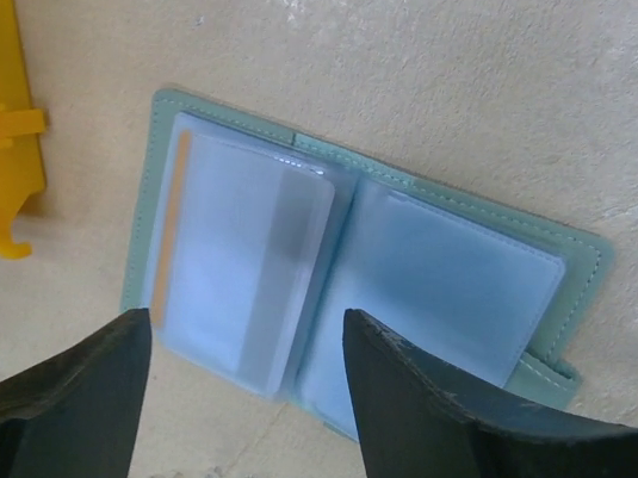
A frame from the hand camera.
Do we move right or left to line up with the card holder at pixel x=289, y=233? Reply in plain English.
Easy: right.
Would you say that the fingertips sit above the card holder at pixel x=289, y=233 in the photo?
No.
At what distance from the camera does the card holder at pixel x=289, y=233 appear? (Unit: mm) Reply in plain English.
It's 179 mm away.
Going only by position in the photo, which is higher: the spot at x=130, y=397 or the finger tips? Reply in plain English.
The finger tips are higher in the photo.
